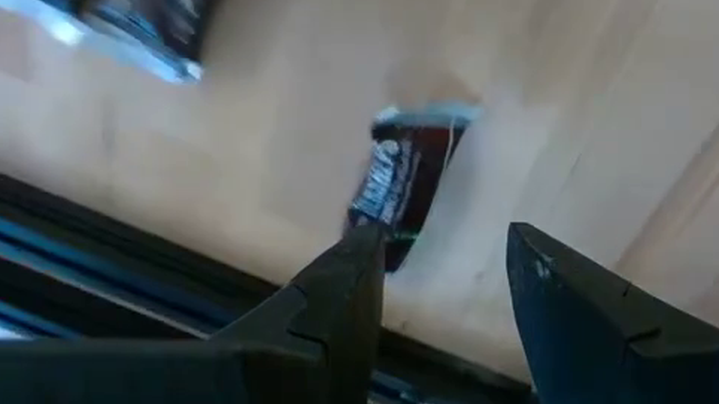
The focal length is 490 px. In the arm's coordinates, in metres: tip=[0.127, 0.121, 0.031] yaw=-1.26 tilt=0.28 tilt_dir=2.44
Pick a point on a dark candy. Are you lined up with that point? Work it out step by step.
Dark candy: pixel (403, 175)
Spot straight below the gripper: (476, 148)
Gap right in the picture ~ -0.020 m
Gap up in the picture ~ -0.002 m
Picture right, in the arm's axes = (cos(yaw), sin(yaw)) = (cos(-1.26), sin(-1.26)) = (0.306, -0.952)
Picture up, in the arm's axes = (-sin(yaw), cos(yaw)) = (0.952, 0.306)
Move = gap right * picture right + gap up * picture up = -0.020 * (0.306, -0.952) + (-0.002) * (0.952, 0.306) = (-0.008, 0.018) m
Target = tip + move = (0.127, 0.121) + (-0.008, 0.018) = (0.119, 0.139) m
Distance to move = sqrt((-0.008)**2 + 0.018**2) = 0.01970 m
Lined up (within 0.02 m)? 0.01970 < 0.02, so yes
